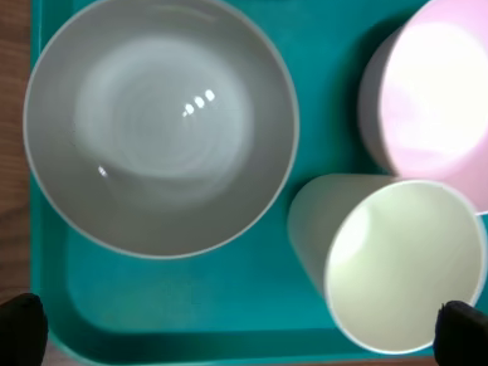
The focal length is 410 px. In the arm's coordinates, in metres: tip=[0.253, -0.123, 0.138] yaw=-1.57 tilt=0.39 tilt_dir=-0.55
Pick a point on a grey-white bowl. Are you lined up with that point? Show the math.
Grey-white bowl: at (161, 103)
Spot straight below the gripper: (189, 206)
Error right in the picture ≈ -0.014 m
Error up in the picture ≈ 0.055 m
Picture right, in the arm's axes = (cos(yaw), sin(yaw)) = (cos(-1.57), sin(-1.57)) = (0.001, -1.000)
Picture up, in the arm's axes = (-sin(yaw), cos(yaw)) = (1.000, 0.001)
Move = error right × picture right + error up × picture up = -0.014 × (0.001, -1.000) + 0.055 × (1.000, 0.001) = (0.055, 0.014) m
New position = tip + move = (0.253, -0.123) + (0.055, 0.014) = (0.308, -0.109) m
Length of the move = √(0.055² + 0.014²) = 0.057 m
Lined up (within 0.02 m)? 0.057 ≥ 0.02, so no
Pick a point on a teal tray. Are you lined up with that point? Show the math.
Teal tray: at (223, 308)
Spot straight below the gripper: (189, 206)
Error right in the picture ≈ 0.021 m
Error up in the picture ≈ -0.067 m
Picture right, in the arm's axes = (cos(yaw), sin(yaw)) = (cos(-1.57), sin(-1.57)) = (0.001, -1.000)
Picture up, in the arm's axes = (-sin(yaw), cos(yaw)) = (1.000, 0.001)
Move = error right × picture right + error up × picture up = 0.021 × (0.001, -1.000) + (-0.067) × (1.000, 0.001) = (-0.067, -0.021) m
New position = tip + move = (0.253, -0.123) + (-0.067, -0.021) = (0.186, -0.144) m
Length of the move = √((-0.067)² + (-0.021)²) = 0.070 m
Lined up (within 0.02 m)? 0.070 ≥ 0.02, so no
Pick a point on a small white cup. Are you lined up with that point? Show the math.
Small white cup: at (388, 237)
Spot straight below the gripper: (189, 206)
Error right in the picture ≈ 0.112 m
Error up in the picture ≈ -0.020 m
Picture right, in the arm's axes = (cos(yaw), sin(yaw)) = (cos(-1.57), sin(-1.57)) = (0.001, -1.000)
Picture up, in the arm's axes = (-sin(yaw), cos(yaw)) = (1.000, 0.001)
Move = error right × picture right + error up × picture up = 0.112 × (0.001, -1.000) + (-0.020) × (1.000, 0.001) = (-0.020, -0.112) m
New position = tip + move = (0.253, -0.123) + (-0.020, -0.112) = (0.233, -0.235) m
Length of the move = √((-0.020)² + (-0.112)²) = 0.114 m
Lined up (within 0.02 m)? 0.114 ≥ 0.02, so no
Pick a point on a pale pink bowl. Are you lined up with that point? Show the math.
Pale pink bowl: at (469, 91)
Spot straight below the gripper: (189, 206)
Error right in the picture ≈ 0.176 m
Error up in the picture ≈ 0.066 m
Picture right, in the arm's axes = (cos(yaw), sin(yaw)) = (cos(-1.57), sin(-1.57)) = (0.001, -1.000)
Picture up, in the arm's axes = (-sin(yaw), cos(yaw)) = (1.000, 0.001)
Move = error right × picture right + error up × picture up = 0.176 × (0.001, -1.000) + 0.066 × (1.000, 0.001) = (0.066, -0.176) m
New position = tip + move = (0.253, -0.123) + (0.066, -0.176) = (0.319, -0.299) m
Length of the move = √(0.066² + (-0.176)²) = 0.188 m
Lined up (within 0.02 m)? 0.188 ≥ 0.02, so no
